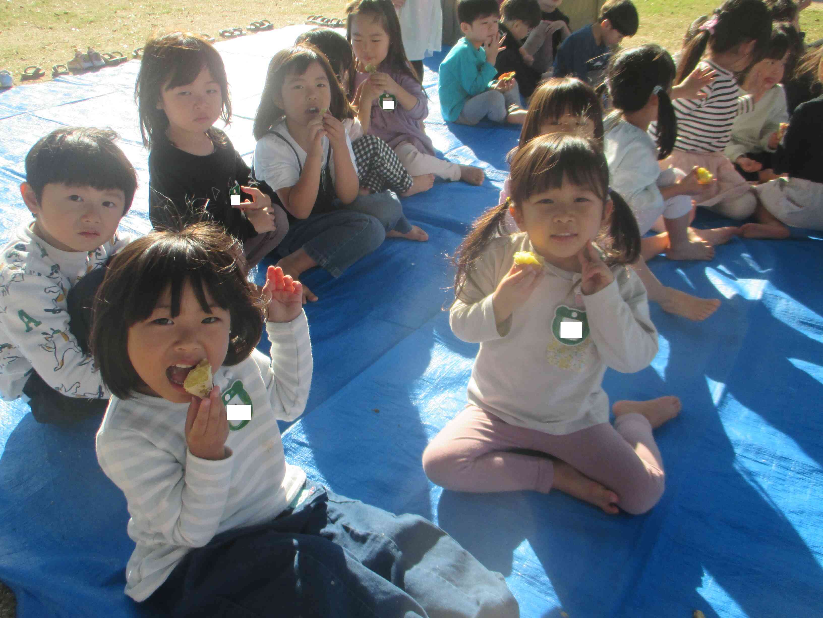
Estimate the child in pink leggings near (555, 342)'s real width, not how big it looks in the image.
1.1 ft.
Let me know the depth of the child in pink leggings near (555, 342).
4.4 ft.
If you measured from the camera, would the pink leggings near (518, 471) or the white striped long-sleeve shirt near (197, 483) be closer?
The white striped long-sleeve shirt.
